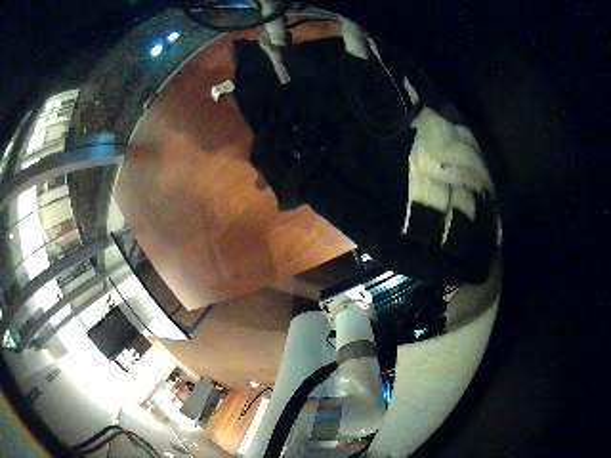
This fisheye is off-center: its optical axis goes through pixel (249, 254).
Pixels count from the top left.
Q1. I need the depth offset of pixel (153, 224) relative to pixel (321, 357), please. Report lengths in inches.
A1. -12.0

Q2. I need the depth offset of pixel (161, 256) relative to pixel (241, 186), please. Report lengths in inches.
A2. 7.7

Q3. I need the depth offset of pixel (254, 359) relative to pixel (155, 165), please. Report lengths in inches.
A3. 69.5

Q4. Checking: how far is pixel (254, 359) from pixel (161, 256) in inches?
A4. 96.3

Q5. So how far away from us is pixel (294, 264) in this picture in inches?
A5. 11.3

